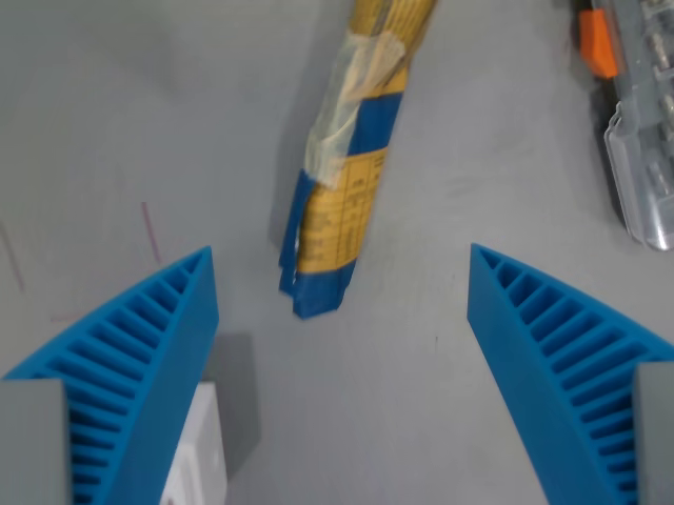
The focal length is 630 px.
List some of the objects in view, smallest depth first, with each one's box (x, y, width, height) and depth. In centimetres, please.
1. orange plastic part: [579, 8, 39, 71], 24.4 cm
2. yellow and blue wrapper: [279, 0, 156, 319], 24.6 cm
3. clear plastic case: [595, 0, 79, 250], 25.6 cm
4. white box: [160, 383, 67, 122], 28.3 cm

